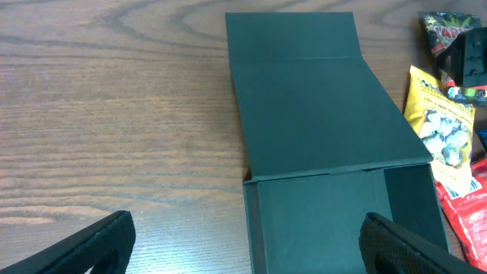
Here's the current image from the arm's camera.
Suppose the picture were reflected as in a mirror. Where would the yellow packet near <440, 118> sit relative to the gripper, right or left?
left
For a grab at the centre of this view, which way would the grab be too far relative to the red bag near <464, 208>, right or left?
left
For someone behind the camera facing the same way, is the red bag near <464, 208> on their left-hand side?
no
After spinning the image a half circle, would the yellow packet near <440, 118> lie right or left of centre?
left
